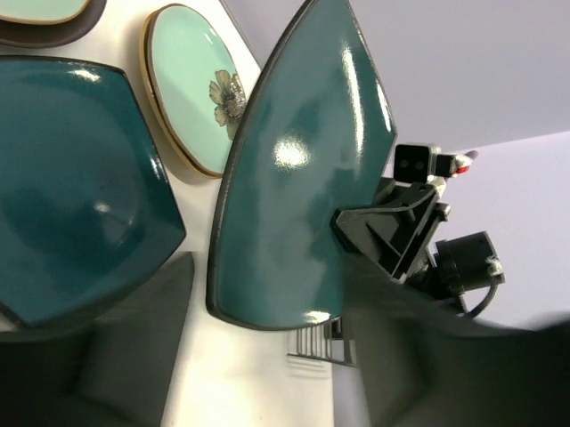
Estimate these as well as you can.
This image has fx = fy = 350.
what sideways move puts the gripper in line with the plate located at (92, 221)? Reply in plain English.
It comes to 0.137 m left.

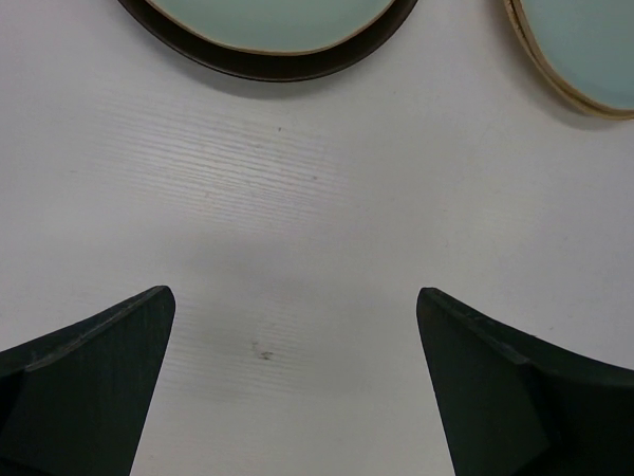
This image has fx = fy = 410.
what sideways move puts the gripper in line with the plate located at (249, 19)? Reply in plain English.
It comes to 0.033 m left.

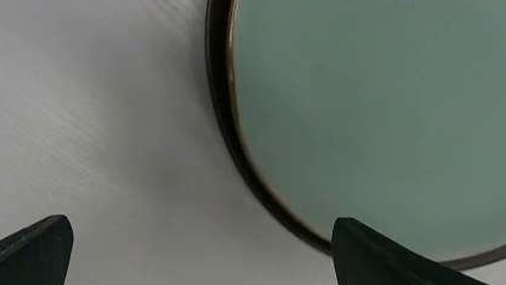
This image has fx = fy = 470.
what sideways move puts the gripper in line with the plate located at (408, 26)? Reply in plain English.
It comes to 0.090 m right.

